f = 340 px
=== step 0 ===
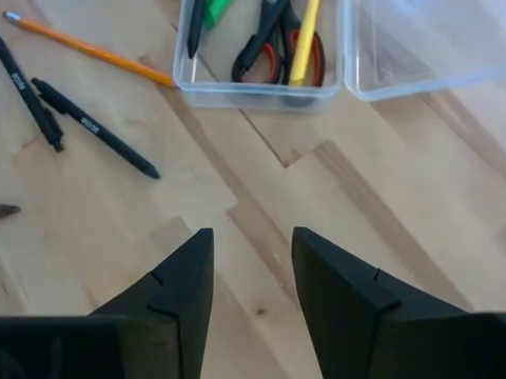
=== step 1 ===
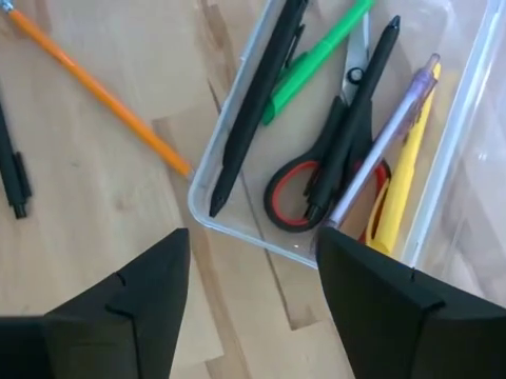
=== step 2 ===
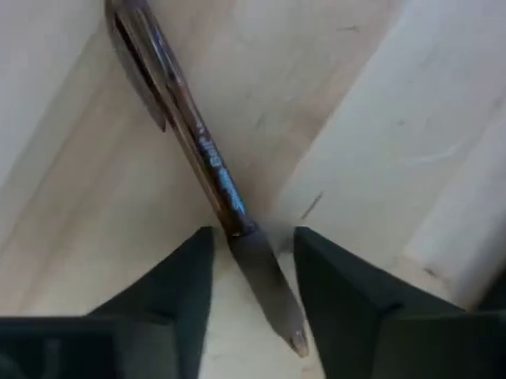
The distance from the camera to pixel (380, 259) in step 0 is 26 cm.
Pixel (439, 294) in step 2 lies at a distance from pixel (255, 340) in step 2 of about 6 cm.
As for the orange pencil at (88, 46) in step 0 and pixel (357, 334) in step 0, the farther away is the orange pencil at (88, 46) in step 0.
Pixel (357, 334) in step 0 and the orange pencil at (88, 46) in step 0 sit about 32 cm from each other.
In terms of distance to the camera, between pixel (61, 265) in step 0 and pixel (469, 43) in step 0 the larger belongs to pixel (469, 43) in step 0.
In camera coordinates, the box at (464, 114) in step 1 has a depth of 24 cm.
